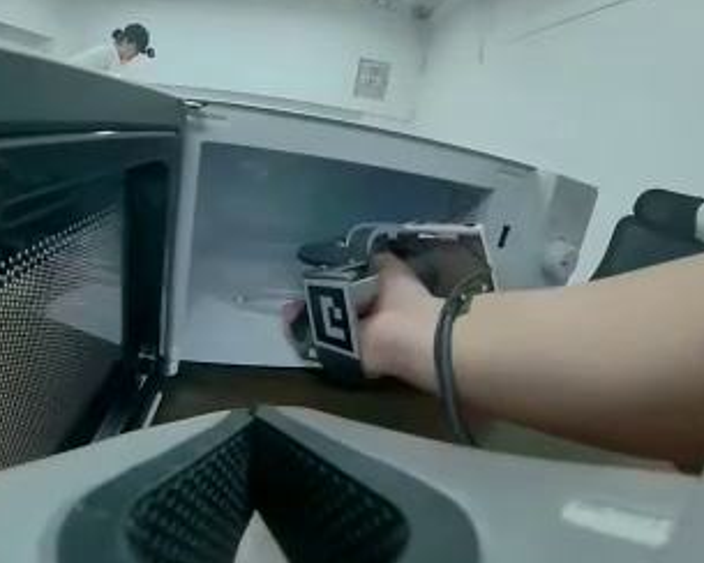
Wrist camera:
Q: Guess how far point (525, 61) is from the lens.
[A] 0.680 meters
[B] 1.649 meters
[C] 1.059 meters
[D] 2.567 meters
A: D
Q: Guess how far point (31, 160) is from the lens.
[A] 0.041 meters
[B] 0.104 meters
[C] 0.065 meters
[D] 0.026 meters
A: C
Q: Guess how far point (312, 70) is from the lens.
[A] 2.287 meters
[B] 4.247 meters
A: B
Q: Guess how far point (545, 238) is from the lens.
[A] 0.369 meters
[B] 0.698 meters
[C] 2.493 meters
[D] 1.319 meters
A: A
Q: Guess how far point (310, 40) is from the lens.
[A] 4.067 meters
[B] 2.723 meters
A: A
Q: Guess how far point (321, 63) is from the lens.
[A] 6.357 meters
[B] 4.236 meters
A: B
